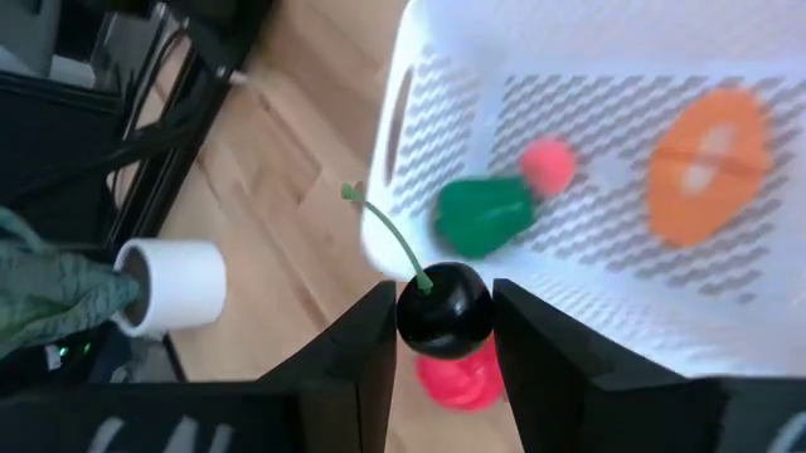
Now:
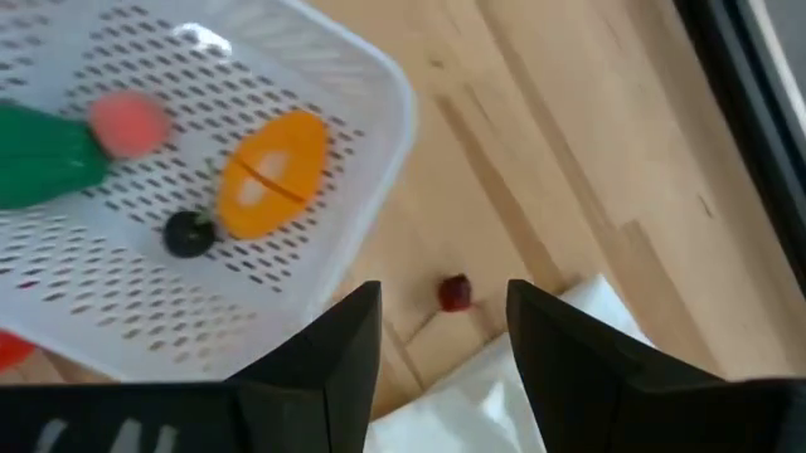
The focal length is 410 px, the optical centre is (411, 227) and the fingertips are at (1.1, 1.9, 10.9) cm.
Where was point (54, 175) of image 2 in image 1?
[505, 221]
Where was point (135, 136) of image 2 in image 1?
[556, 172]
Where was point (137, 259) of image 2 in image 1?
[577, 288]
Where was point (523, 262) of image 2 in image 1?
out of view
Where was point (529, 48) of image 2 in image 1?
out of view
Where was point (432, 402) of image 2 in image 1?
out of view
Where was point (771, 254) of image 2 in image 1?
out of view
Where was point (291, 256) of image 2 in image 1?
[756, 250]
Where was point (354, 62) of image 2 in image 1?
out of view
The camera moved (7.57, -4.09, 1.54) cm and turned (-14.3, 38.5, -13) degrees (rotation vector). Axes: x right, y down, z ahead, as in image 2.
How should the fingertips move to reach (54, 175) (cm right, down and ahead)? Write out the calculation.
Same point in image 1: (505, 221)
Lens distortion: small
Corrected for the turn = (505, 221) rotated by (14.3, -38.5, 13) degrees = (226, 97)
Disparity in x = 226 - 54 = 172 px
Pixels from centre = 226 - 411 = -185 px
Depth = (focal length * move right - pixels from centre * move ahead) / disparity = (410 * 7.57 - (-185) * 1.54) / 172 = (3103.7 - (-284.9)) / 172 = 3388.6 / 172 = 19.7 cm
Right of the camera: about -17.4 cm
Down from the camera: about -2.5 cm
Offset = (right, down, depth) - fingertips = (-17.4, -2.5, 19.7) - (1.1, 1.9, 10.9) = (-18.5, -4.4, 8.8) cm
Between the fingers? no
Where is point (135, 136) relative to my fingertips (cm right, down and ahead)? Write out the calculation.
Same point in image 1: (556, 172)
Lens distortion: small
Corrected for the turn = (556, 172) rotated by (14.3, -38.5, 13) degrees = (293, 64)
Disparity in x = 293 - 135 = 158 px
Pixels from centre = 293 - 411 = -118 px
Depth = (focal length * move right - pixels from centre * move ahead) / disparity = (410 * 7.57 - (-118) * 1.54) / 158 = (3103.7 - (-181.72)) / 158 = 3285.42 / 158 = 20.8 cm
Right of the camera: about -14.2 cm
Down from the camera: about -4.7 cm
Offset = (right, down, depth) - fingertips = (-14.2, -4.7, 20.8) - (1.1, 1.9, 10.9) = (-15.3, -6.6, 9.9) cm
Between the fingers? no
